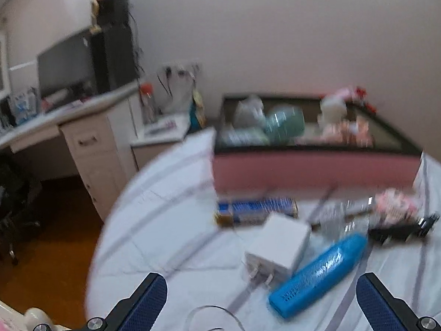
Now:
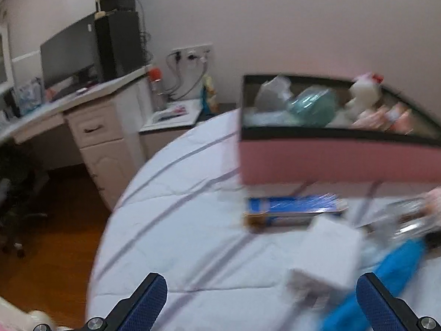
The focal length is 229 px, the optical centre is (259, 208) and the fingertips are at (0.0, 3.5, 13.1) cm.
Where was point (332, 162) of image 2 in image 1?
[291, 170]
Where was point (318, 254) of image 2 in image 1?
[267, 242]
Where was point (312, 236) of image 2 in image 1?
[265, 229]
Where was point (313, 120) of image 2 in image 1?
[283, 134]
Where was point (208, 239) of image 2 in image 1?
[186, 233]
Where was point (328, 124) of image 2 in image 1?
[295, 138]
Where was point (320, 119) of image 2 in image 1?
[289, 133]
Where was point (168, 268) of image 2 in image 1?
[154, 255]
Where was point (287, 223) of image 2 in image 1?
[250, 220]
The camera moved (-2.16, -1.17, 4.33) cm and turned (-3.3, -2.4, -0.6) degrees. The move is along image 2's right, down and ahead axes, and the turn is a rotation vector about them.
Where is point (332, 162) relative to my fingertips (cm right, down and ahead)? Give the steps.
In image 1: (291, 170)
Lens distortion: too large to triangulate
Estimated depth ~ 20.2 cm
Right of the camera ~ 6.7 cm
Down from the camera ~ -4.3 cm
From the fingertips = (right, down, depth) - fingertips = (6.7, -4.3, 20.2) - (0.0, 3.5, 13.1) = (6.7, -7.8, 7.1) cm
Is that point where the fingertips would close? no
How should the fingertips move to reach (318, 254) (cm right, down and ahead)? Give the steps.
In image 1: (267, 242)
Lens distortion: small
Corrected for the turn = (267, 242) rotated by (3.3, 2.4, 0.6) degrees = (276, 229)
Disparity in x = 276 - 318 = -42 px
Pixels from centre = 276 - 259 = 17 px
Depth = (focal length * move right - pixels from centre * move ahead) / disparity = (229 * (-2.16) - 17 * 4.33) / (-42) = (-494.64 - 73.61) / (-42) = -568.25 / (-42) = 13.5 cm
Right of the camera ~ 3.6 cm
Down from the camera ~ 2.8 cm
From the fingertips = (right, down, depth) - fingertips = (3.6, 2.8, 13.5) - (0.0, 3.5, 13.1) = (3.6, -0.7, 0.4) cm
Is that point where the fingertips would close? maybe
